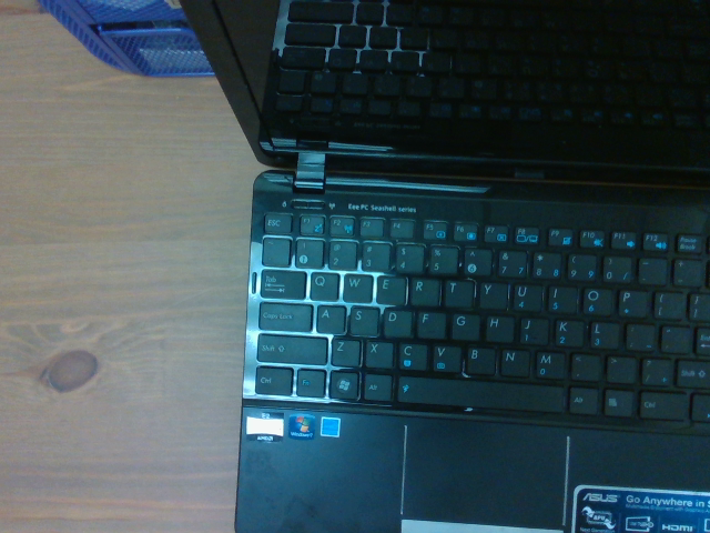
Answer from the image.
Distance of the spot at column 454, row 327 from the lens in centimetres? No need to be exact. Approximately 34 centimeters
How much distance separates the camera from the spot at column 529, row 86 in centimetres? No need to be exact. Approximately 35 centimeters
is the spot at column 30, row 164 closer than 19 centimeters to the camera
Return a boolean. False
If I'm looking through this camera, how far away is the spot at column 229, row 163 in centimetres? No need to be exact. Approximately 39 centimeters
